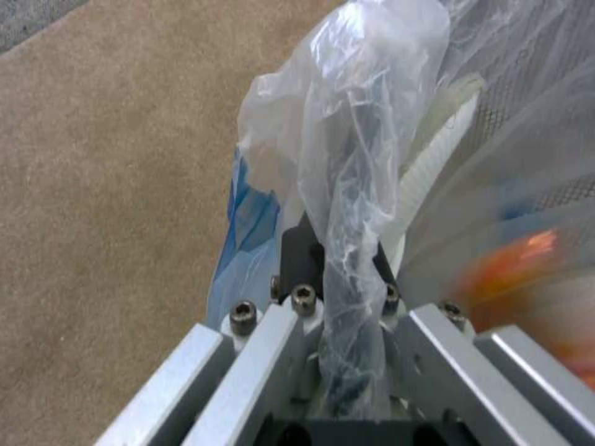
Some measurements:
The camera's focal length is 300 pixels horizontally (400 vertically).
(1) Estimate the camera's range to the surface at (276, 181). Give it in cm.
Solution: approximately 16.3 centimetres
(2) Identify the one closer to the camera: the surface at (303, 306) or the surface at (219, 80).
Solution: the surface at (303, 306)
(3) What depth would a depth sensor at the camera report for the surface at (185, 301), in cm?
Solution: approximately 37.1 centimetres
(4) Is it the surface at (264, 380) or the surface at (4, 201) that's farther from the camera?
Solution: the surface at (4, 201)
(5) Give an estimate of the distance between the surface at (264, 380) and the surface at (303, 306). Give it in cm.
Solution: approximately 2.9 centimetres
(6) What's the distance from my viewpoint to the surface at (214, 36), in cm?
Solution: approximately 54.4 centimetres
